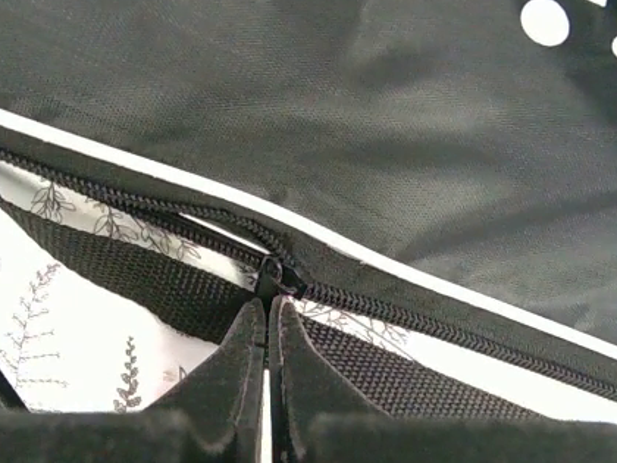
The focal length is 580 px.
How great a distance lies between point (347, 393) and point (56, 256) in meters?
0.099

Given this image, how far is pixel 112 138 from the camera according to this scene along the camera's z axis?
0.505 ft

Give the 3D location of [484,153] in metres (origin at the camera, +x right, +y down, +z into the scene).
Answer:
(0.051, -0.023, 0.173)

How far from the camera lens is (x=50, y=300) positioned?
0.151m

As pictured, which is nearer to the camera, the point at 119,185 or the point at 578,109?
the point at 119,185

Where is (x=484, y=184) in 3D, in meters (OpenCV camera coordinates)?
(0.051, -0.014, 0.171)

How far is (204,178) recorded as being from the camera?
157 mm

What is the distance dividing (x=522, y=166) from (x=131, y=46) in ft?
0.385

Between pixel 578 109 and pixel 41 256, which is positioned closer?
pixel 41 256

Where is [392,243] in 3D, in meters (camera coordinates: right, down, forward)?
(0.024, 0.003, 0.165)

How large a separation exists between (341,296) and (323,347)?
0.015 meters

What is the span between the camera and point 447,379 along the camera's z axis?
16.7cm

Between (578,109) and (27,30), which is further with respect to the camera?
(578,109)

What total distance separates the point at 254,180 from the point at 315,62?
0.039 meters

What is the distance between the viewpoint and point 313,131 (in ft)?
0.540

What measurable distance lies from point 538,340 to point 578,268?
2.5cm

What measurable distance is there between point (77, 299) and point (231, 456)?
0.123m

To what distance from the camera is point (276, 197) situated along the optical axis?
16.1cm

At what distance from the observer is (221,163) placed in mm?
159

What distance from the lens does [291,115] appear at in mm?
164

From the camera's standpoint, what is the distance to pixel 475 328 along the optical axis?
16.7 centimetres
